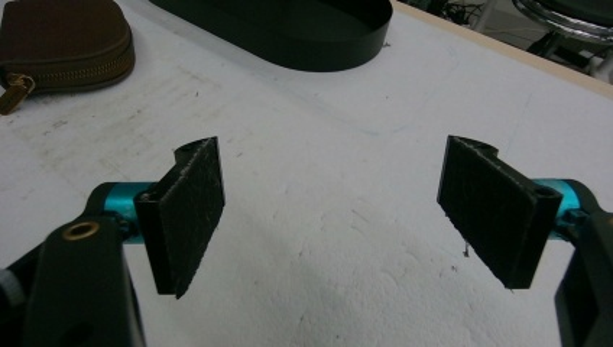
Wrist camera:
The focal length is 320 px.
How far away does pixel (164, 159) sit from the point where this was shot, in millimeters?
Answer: Depth: 204 millimeters.
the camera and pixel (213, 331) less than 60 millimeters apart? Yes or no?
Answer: No
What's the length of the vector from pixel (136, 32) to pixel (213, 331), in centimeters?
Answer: ~28.0 centimeters
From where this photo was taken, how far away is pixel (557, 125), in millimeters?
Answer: Approximately 261 millimeters.
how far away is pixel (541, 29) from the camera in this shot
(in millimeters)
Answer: I'd estimate 1796 millimeters.
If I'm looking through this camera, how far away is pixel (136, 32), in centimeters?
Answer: Approximately 29.4 centimeters.
